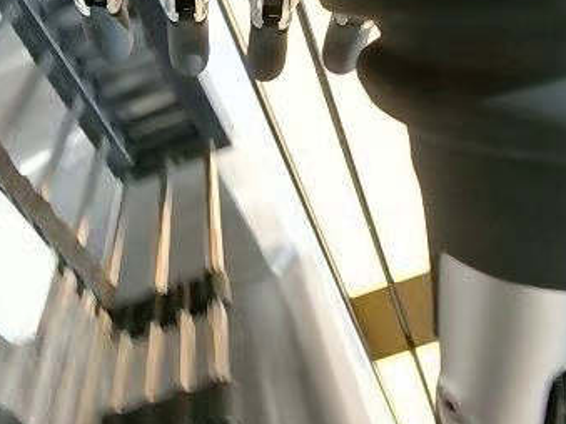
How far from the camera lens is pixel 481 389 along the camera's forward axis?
0.270 feet

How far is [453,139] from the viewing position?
5.9cm

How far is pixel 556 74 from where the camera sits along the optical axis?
5.0cm

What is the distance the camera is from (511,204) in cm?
6.0

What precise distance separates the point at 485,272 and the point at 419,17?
32 millimetres

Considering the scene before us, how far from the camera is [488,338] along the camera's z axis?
0.074m

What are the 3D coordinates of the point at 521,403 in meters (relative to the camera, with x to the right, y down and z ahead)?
(0.033, 0.027, 0.081)

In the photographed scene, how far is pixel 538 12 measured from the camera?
0.048 m

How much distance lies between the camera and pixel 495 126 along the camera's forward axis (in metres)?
0.055

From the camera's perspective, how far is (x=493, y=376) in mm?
79

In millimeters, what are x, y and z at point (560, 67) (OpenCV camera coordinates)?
(25, -13, 50)

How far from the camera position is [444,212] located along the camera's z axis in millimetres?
68

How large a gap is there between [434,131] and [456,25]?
0.012 metres

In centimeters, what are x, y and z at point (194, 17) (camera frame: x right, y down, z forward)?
(-2.6, -5.8, 15.0)

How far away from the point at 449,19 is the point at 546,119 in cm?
1.3
